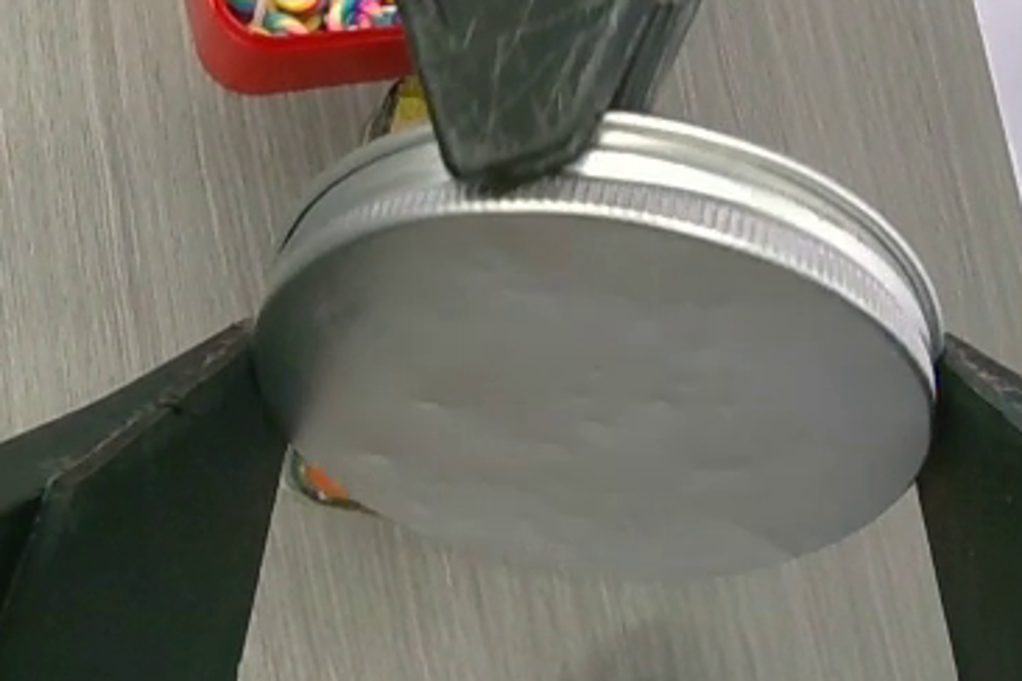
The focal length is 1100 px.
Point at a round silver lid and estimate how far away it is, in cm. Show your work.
Location: (596, 358)
Opposite edges: (264, 301), (937, 385)
Span in pixels = √((937 - 264)² + (385 - 301)²) = 678 px
Actual span ≈ 7.6 cm
Distance = focal length × actual span / span in pixels = 1100 × 7.6 / 678 = 12.3 cm
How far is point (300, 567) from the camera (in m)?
0.42
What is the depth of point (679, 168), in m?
0.10
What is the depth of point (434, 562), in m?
0.45
